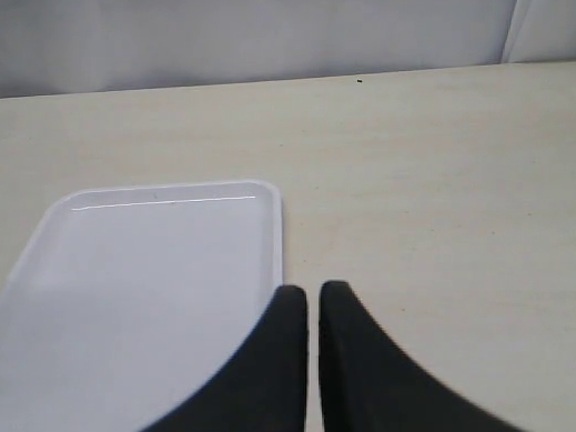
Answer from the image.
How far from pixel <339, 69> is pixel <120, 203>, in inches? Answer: Around 13.2 inches.
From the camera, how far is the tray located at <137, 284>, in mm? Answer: Around 397 millimeters.
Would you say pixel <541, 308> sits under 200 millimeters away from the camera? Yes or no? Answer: No.
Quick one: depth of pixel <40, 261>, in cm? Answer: Around 42.3 centimeters.
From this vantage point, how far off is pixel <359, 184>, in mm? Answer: Around 484 millimeters.
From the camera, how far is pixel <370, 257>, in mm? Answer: Around 405 millimeters.
